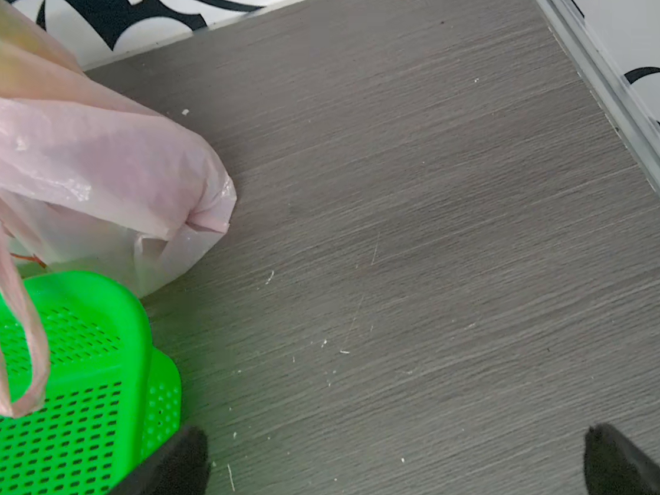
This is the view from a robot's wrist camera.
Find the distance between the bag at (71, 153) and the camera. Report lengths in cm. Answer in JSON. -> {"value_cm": 27.6}
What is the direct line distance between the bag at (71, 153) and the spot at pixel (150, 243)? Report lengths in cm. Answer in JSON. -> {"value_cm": 8.7}
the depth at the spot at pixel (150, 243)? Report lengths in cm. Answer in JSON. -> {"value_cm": 34.3}
